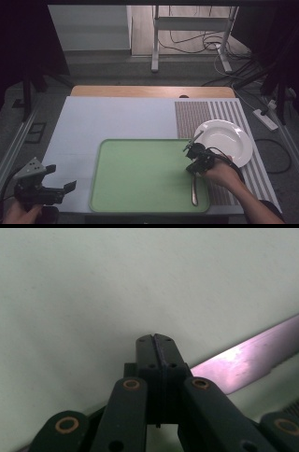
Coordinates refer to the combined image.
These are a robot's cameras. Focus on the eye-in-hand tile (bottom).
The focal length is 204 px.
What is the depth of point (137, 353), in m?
0.083
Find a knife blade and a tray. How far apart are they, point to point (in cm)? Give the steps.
Knife blade: at (254, 358), depth ≈ 10.2 cm
Tray: at (53, 298), depth ≈ 11.5 cm
Gap in the image plane ≈ 11.1 cm
Depth gap = 11.5 - 10.2 = 1.3 cm
Total distance = √(gap in the image plane² + depth gap²) = √(11.1² + 1.3²) = 11.2 cm
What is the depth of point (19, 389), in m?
0.119
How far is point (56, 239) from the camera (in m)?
0.114
